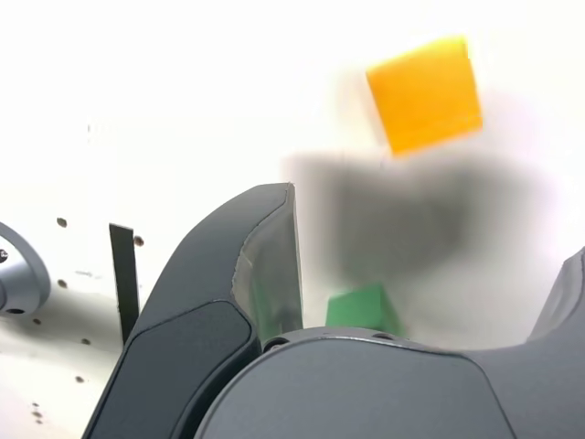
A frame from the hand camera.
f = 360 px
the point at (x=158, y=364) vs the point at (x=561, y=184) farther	the point at (x=561, y=184)
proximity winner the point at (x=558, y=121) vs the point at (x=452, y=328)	the point at (x=558, y=121)
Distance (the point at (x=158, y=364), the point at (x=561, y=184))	22.3 centimetres
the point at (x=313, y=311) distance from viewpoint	27.1 centimetres
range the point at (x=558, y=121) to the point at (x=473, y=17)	7.0 centimetres
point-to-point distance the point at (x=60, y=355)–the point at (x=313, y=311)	27.7 centimetres
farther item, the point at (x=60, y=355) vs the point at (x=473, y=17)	the point at (x=60, y=355)
